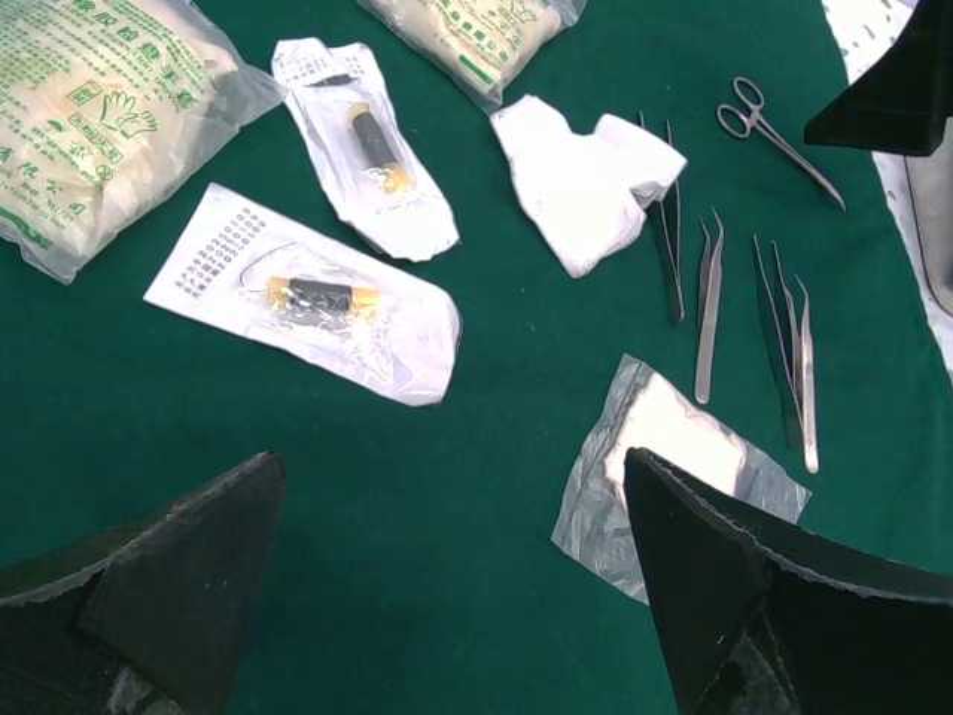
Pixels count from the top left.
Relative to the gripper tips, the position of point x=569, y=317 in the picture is higher.
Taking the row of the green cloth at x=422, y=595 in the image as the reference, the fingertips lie above it.
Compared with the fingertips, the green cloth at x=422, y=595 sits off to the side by 15 mm left.
